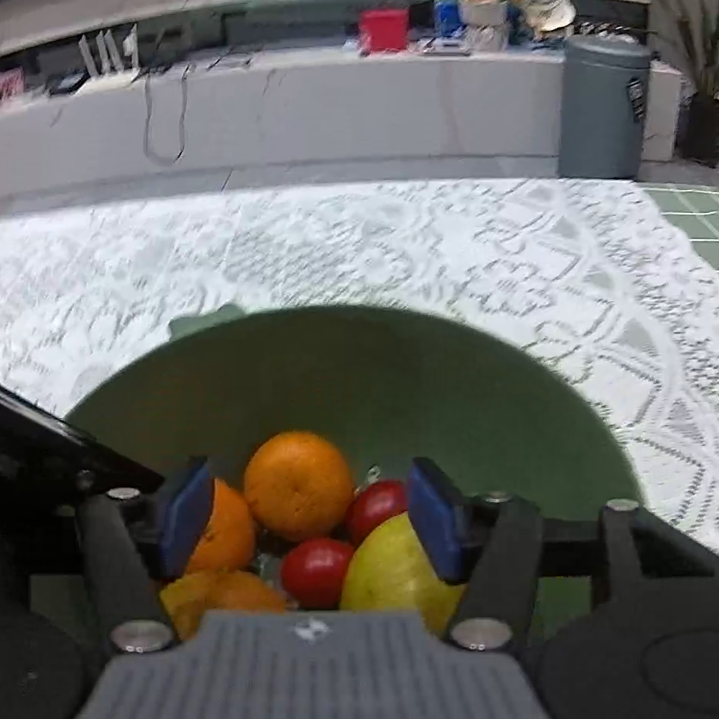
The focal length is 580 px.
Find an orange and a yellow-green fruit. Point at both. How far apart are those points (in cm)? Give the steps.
Orange: pixel (298, 479), depth ~ 22.1 cm
Yellow-green fruit: pixel (388, 573), depth ~ 16.1 cm
Difference in the image plane ~ 3.2 cm
Depth difference = 22.1 - 16.1 = 6.0 cm
Distance = sqrt(difference in the image plane**2 + depth difference**2) = sqrt(3.2**2 + 6.0**2) = 6.8 cm
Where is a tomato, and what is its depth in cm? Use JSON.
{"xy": [311, 576], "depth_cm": 19.7}
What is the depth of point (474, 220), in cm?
45.6
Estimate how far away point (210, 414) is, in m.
0.24
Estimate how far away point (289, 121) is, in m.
1.61
